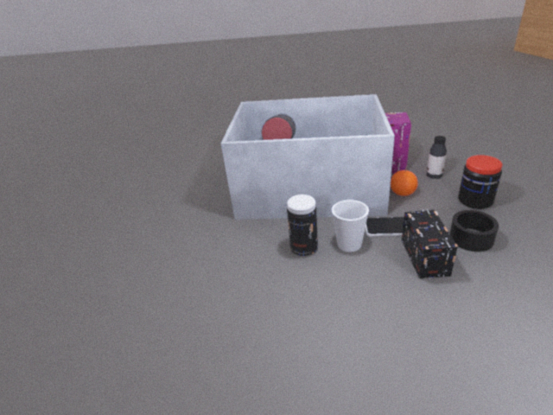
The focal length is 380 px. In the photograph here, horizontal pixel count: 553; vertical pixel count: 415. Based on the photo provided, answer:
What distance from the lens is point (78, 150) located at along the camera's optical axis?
4.974 ft

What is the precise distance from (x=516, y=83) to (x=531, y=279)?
1.364 metres

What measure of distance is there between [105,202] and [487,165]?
105.9 centimetres

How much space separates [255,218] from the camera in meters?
1.015

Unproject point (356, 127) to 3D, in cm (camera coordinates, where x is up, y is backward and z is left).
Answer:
(24.4, -115.5, -24.4)

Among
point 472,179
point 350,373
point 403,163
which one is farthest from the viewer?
point 403,163

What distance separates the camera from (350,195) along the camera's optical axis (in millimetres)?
952

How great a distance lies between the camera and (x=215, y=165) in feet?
4.273

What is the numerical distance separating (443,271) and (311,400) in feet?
1.242

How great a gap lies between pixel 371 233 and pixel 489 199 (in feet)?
1.037

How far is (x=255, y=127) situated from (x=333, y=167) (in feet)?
1.214

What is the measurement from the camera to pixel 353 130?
1160 millimetres

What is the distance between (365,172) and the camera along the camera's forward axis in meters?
0.912

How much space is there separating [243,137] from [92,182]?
546mm

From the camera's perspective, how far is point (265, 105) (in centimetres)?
114.0

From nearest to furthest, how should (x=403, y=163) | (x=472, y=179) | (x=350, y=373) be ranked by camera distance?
(x=350, y=373)
(x=472, y=179)
(x=403, y=163)

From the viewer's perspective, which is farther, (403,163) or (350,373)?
(403,163)

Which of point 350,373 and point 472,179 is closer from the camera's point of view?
point 350,373

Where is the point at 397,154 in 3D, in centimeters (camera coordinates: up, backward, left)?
(15.7, -111.2, -35.7)

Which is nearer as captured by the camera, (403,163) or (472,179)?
(472,179)

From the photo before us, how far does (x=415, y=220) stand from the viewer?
0.815 m

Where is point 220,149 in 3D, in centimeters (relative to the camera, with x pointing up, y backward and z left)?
(21.6, -141.2, 20.5)

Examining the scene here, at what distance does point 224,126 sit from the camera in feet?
5.248
